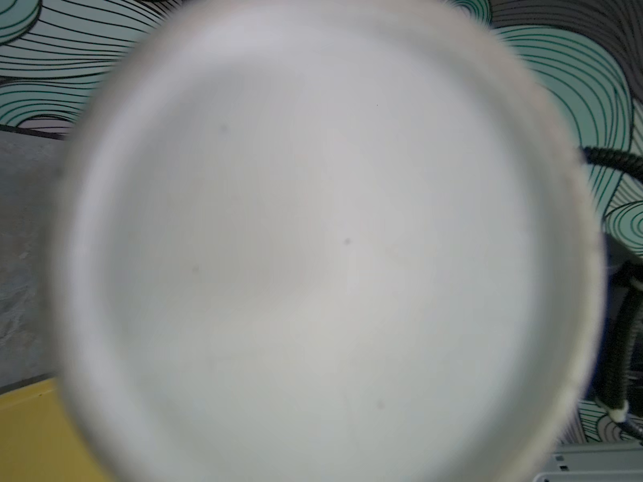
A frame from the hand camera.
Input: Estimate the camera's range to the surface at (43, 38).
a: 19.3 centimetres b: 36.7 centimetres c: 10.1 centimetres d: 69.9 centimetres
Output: b
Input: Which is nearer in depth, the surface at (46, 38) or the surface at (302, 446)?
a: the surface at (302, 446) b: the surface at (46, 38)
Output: a
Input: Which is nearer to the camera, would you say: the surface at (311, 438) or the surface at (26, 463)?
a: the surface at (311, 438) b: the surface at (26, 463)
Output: a
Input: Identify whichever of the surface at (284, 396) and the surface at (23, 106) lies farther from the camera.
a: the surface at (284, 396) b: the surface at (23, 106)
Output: b
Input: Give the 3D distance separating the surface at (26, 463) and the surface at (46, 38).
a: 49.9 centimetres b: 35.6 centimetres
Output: a
